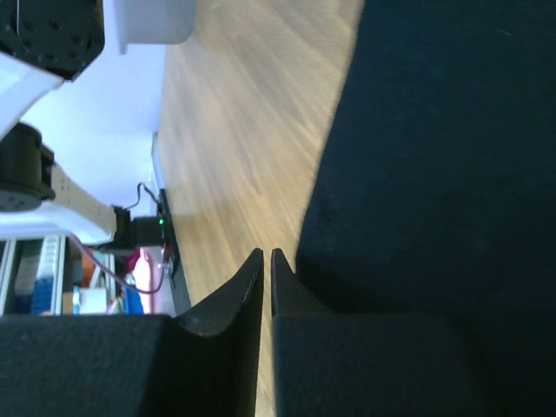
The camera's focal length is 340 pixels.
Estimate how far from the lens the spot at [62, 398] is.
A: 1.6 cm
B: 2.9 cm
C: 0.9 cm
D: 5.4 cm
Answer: B
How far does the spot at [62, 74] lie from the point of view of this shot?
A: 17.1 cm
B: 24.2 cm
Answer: B
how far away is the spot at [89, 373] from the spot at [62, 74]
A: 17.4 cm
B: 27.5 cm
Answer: B
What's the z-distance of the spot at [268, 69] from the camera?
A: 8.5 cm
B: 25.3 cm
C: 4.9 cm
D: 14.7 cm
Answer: B
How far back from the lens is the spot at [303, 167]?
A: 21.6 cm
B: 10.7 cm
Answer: A
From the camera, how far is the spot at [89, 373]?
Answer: 3.1 cm.
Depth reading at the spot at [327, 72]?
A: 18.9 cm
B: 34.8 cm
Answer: A
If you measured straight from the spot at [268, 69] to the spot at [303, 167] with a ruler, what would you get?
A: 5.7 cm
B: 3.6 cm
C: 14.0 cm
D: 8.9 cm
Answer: D
